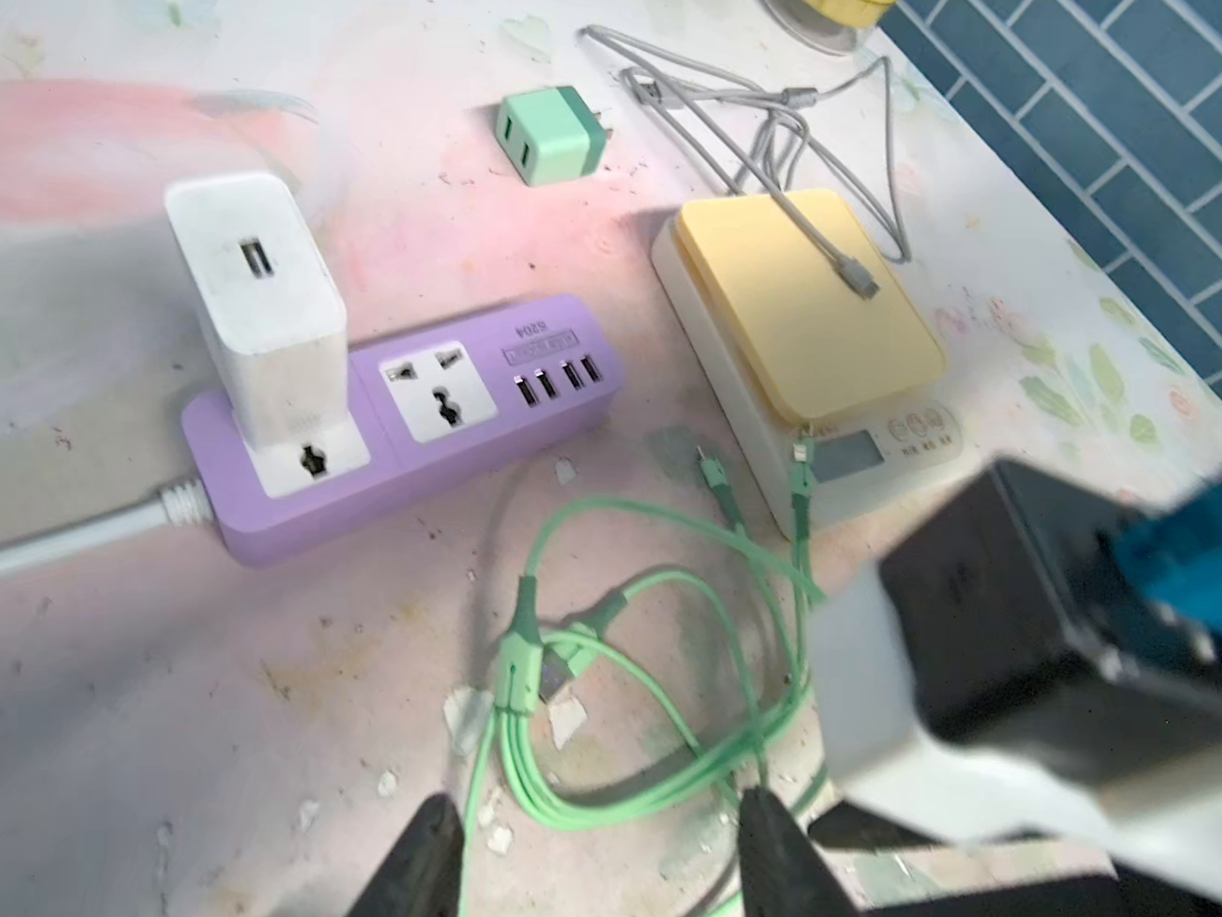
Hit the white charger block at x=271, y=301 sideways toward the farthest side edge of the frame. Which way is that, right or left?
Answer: right
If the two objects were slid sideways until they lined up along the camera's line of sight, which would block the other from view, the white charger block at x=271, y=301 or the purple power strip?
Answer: the white charger block
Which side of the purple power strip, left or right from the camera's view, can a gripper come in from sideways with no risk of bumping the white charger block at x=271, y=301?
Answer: right
